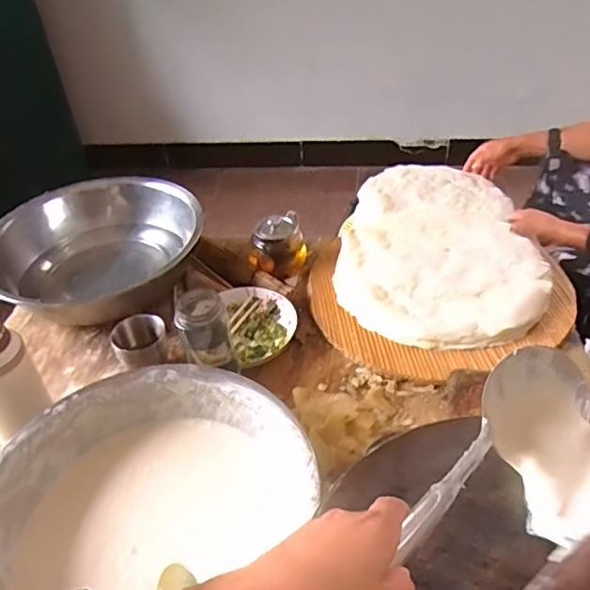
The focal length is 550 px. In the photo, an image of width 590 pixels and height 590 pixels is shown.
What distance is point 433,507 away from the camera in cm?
36.3

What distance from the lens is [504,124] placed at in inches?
89.06

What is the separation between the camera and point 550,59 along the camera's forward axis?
2083 millimetres

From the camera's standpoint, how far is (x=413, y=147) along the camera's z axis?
2265 mm

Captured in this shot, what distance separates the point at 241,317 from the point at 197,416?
225 mm

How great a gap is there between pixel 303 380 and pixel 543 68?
74.11 inches

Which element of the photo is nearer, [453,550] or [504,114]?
[453,550]

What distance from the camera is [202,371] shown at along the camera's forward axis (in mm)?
695

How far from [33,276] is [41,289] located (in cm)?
3.7

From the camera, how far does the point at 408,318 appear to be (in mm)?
842

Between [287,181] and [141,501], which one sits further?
[287,181]

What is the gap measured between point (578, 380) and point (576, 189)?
94.5 cm

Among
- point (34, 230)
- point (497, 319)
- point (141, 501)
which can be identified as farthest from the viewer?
point (34, 230)

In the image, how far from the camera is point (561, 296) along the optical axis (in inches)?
34.16

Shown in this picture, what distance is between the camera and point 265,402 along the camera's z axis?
0.66m

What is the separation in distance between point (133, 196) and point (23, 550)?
2.265ft

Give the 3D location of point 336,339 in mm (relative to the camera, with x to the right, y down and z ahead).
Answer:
(65, 70, 859)

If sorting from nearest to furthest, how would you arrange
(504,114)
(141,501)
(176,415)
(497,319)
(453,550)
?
1. (453,550)
2. (141,501)
3. (176,415)
4. (497,319)
5. (504,114)

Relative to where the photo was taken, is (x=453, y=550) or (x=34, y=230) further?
(x=34, y=230)

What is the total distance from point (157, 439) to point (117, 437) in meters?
0.05

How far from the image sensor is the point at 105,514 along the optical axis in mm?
631

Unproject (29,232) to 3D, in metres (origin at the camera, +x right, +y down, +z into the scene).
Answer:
(-0.492, -0.116, 1.019)

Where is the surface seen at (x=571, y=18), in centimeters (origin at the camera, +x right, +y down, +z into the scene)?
(100.1, -100.1, 198.8)
